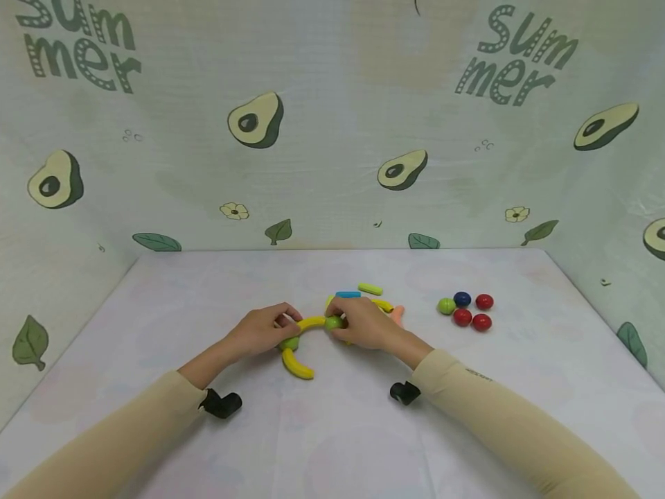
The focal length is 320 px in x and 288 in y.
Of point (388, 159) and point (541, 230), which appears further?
point (541, 230)

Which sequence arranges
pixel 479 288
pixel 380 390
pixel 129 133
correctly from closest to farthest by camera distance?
pixel 380 390, pixel 129 133, pixel 479 288

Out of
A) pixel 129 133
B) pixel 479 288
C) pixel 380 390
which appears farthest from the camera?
pixel 479 288

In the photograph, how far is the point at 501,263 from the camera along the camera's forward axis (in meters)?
0.738

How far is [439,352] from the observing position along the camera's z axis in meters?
0.422

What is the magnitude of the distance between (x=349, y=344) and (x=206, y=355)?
0.745 feet

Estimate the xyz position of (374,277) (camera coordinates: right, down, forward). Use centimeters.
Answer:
(9.6, 6.9, 70.7)

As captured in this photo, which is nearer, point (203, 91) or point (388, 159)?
point (203, 91)

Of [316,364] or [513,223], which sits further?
[513,223]

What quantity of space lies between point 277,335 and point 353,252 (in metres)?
0.339

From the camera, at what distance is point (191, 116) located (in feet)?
1.737

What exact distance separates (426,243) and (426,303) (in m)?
0.193

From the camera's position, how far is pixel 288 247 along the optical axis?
2.575 ft

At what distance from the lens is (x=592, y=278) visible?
0.608m

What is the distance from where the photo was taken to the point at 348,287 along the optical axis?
0.678m

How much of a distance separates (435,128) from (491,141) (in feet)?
0.384

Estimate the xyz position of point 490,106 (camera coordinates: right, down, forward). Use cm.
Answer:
(26.6, -26.8, 51.3)

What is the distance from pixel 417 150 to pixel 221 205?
41.2 cm

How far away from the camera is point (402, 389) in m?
0.456

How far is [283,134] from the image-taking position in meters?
0.549

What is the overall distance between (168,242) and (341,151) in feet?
1.582

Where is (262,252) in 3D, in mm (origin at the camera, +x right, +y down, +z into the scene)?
(-173, 8, 804)

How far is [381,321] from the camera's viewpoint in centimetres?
48.0
